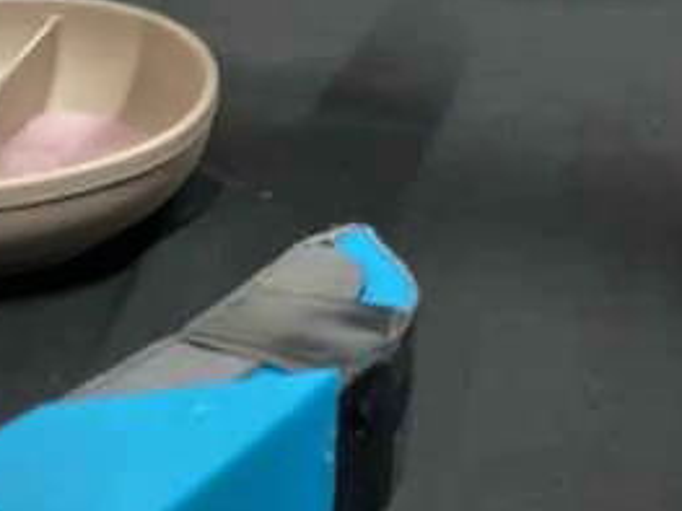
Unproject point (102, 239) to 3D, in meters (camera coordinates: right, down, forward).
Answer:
(-0.075, -0.005, 0.353)

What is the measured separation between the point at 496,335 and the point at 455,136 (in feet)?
0.385

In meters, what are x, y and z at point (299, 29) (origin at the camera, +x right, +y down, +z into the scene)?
(-0.019, -0.106, 0.526)

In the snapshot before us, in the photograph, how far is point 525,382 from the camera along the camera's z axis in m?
0.345

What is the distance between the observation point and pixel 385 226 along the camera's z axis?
401mm

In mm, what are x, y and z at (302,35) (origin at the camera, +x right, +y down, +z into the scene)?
(-18, -103, 522)

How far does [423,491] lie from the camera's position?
0.310 metres

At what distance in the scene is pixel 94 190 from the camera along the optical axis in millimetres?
327

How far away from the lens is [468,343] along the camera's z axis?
35.6 centimetres

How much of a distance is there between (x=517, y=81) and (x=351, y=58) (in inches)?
2.85

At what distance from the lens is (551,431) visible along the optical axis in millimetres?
330

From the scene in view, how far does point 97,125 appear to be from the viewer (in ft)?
1.358

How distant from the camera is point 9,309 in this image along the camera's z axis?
0.353 m

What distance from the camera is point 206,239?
38.9cm
